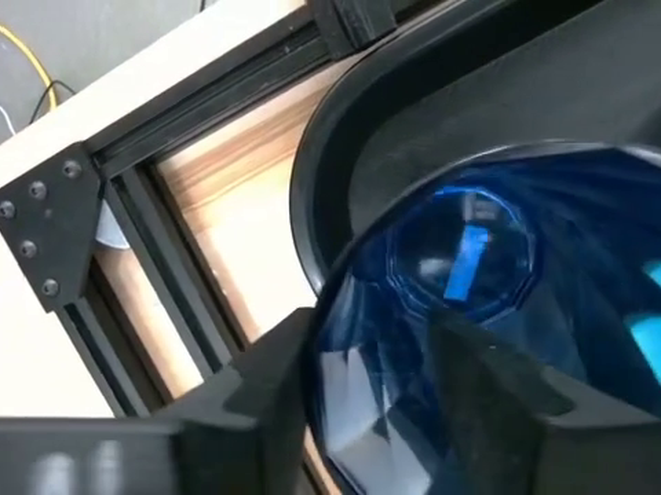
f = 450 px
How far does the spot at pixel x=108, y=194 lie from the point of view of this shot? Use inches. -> 7.9 in
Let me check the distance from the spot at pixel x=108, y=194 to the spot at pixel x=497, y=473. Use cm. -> 19.2 cm
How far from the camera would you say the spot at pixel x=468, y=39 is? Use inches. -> 6.4 in
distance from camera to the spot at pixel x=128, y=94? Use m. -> 0.198 m
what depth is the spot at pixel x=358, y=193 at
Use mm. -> 191 mm
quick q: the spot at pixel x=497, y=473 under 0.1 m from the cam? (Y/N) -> Y
